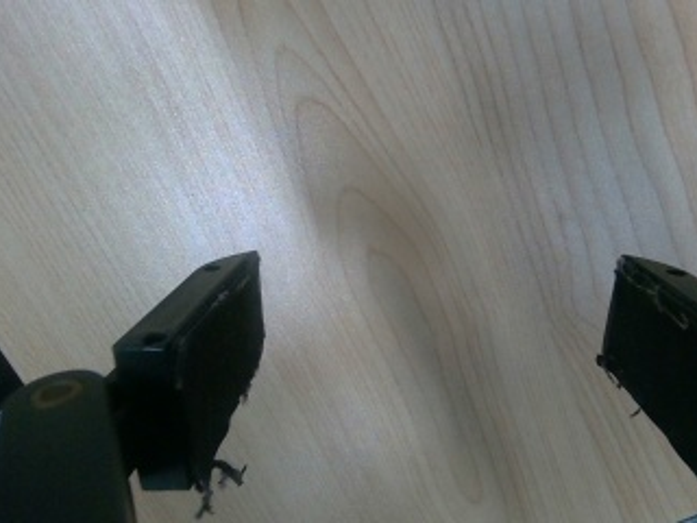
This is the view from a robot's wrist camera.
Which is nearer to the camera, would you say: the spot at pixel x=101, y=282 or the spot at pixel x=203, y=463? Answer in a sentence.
The spot at pixel x=203, y=463 is closer.
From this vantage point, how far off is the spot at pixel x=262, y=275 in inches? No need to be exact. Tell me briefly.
Close to 6 inches.
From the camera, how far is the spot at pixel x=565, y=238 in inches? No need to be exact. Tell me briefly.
About 6 inches from the camera.
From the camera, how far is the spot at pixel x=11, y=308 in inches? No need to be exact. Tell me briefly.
Close to 6 inches.
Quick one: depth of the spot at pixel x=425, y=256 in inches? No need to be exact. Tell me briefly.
Somewhere near 6 inches.
